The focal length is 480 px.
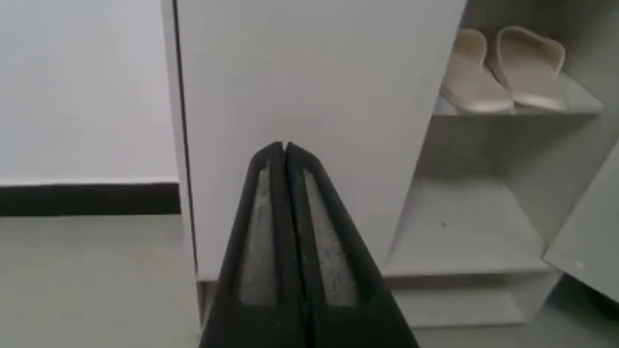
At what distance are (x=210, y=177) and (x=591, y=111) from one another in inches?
15.75

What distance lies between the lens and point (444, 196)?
67.9 centimetres

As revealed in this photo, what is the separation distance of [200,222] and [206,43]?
18.6cm

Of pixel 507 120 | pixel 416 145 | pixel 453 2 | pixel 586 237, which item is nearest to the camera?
pixel 453 2

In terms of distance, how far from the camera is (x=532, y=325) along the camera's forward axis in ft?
2.296

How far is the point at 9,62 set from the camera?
571mm

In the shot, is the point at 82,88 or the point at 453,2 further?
the point at 82,88

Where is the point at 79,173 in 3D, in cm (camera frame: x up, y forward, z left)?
(0.1, 69.1, 35.0)

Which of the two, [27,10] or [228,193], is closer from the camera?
[228,193]

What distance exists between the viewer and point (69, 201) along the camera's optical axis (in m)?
0.708

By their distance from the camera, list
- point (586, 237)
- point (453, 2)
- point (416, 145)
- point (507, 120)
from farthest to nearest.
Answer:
point (507, 120), point (586, 237), point (416, 145), point (453, 2)

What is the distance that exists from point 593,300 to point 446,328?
22.9cm

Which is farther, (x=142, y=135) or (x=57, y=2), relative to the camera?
(x=142, y=135)

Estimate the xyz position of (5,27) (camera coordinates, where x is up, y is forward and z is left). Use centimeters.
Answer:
(18.1, 54.4, 37.2)

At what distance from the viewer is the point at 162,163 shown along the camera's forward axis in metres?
0.705

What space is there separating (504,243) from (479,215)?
0.048 meters

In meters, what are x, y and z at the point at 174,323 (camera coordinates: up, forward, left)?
(-0.201, 0.623, 0.181)

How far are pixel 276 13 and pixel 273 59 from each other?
1.39 inches

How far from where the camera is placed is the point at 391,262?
1.917ft

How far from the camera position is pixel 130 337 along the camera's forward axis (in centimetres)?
60.2

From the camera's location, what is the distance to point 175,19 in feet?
1.096

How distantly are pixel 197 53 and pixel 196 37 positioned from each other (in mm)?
12

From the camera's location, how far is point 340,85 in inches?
15.61
